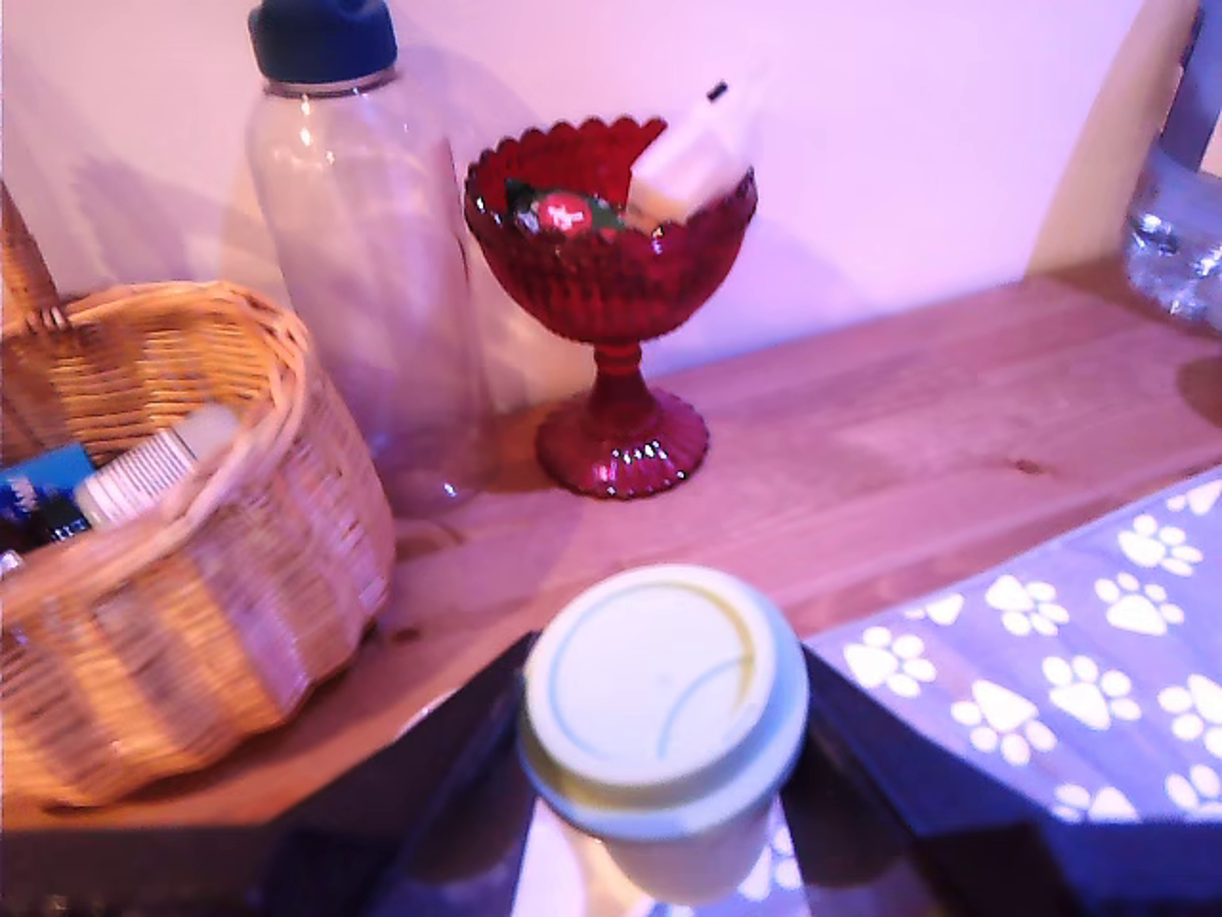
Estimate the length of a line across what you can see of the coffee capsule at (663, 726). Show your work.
Physical size ~ 3.4 cm
Edges: (524, 675), (791, 773)
Apparent size = sqrt((791 - 524)**2 + (773 - 675)**2) = 284 px
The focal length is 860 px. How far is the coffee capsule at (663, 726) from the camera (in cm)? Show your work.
Distance = focal length * physical size / apparent size = 860 * 3.4 / 284 = 10.3 cm
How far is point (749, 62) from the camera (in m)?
0.42
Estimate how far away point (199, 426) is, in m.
0.37
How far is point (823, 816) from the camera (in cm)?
9.6
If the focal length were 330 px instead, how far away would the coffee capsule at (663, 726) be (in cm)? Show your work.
Distance = focal length * physical size / apparent size = 330 * 3.4 / 284 = 4.0 cm
